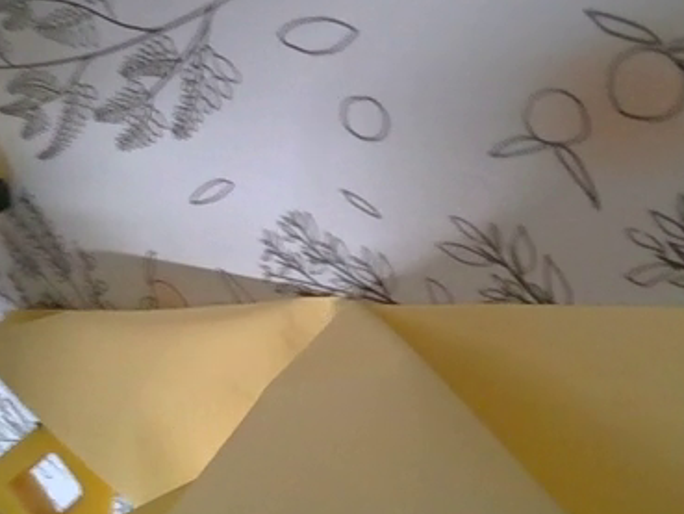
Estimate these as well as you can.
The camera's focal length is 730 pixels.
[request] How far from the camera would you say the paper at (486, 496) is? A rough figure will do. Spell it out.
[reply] seventy-six millimetres
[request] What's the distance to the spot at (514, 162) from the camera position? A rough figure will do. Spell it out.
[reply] seventy-five millimetres
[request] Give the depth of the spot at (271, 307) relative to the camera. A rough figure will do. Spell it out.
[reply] one hundred nine millimetres
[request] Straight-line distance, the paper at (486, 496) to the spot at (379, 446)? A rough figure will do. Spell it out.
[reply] twelve millimetres
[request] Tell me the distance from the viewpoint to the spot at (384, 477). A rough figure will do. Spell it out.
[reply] seventy-seven millimetres
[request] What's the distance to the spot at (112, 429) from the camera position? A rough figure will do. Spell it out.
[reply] one hundred twenty-six millimetres
